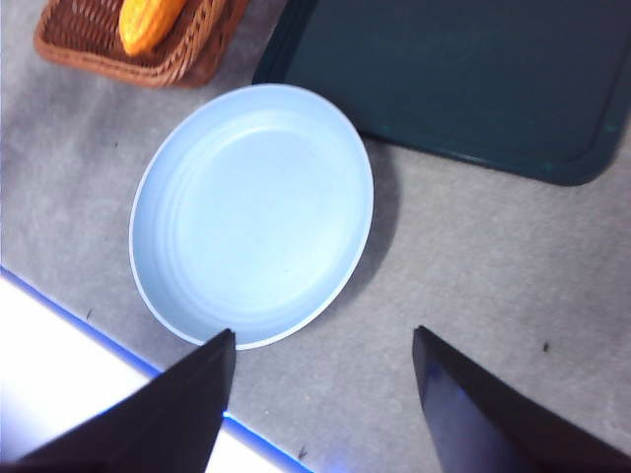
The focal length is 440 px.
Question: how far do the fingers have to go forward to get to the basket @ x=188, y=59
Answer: 25.6 cm

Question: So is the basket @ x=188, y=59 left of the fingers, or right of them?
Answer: left

